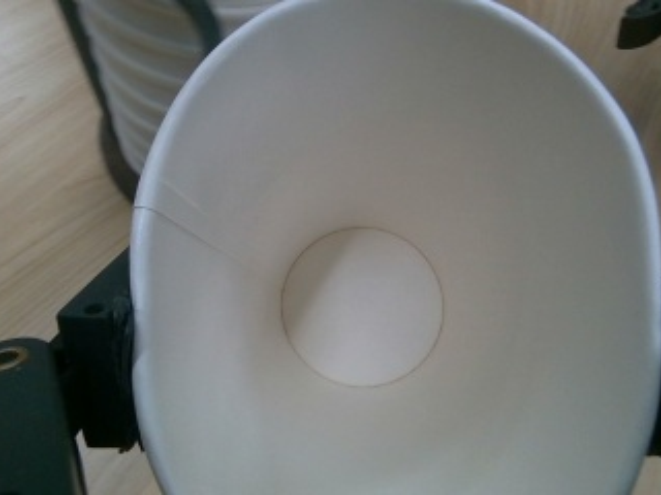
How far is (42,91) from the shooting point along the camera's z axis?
0.750 ft

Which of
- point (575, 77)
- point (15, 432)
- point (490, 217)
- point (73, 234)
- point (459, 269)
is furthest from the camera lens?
point (73, 234)

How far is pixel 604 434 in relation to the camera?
0.072 meters

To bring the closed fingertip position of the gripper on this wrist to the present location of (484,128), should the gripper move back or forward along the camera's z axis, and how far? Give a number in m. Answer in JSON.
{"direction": "back", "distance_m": 0.018}

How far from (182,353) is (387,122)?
0.218 ft

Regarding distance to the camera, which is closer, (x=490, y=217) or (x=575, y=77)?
(x=575, y=77)

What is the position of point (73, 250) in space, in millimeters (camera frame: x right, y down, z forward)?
(-114, 1, 194)

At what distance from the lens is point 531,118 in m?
0.085

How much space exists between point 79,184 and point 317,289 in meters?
0.135

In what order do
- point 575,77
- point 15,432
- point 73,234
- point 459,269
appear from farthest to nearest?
point 73,234 > point 459,269 > point 575,77 > point 15,432

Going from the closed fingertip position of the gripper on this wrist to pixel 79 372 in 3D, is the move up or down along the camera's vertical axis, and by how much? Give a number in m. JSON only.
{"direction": "down", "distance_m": 0.017}

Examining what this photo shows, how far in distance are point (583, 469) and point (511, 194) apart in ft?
0.171

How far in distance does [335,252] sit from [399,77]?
0.072m

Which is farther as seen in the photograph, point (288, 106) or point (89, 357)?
point (288, 106)

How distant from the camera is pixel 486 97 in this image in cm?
8.9

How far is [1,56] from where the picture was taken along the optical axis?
23.3 cm

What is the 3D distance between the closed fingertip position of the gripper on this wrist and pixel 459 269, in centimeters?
3.5

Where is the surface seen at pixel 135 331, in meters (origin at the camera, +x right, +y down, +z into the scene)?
(-0.031, 0.013, 0.070)

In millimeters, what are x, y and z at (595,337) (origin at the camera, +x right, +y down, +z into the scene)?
(46, 15, 78)

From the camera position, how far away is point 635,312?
0.239ft

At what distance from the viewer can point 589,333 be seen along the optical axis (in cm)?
7.9

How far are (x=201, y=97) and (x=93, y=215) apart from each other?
0.154 metres

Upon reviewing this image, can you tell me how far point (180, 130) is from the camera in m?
0.076

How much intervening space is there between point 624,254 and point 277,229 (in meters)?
0.079

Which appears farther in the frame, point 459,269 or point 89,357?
point 459,269

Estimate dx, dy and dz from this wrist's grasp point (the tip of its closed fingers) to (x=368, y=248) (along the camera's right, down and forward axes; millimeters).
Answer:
(7, -2, 41)

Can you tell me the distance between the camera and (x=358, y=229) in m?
0.154
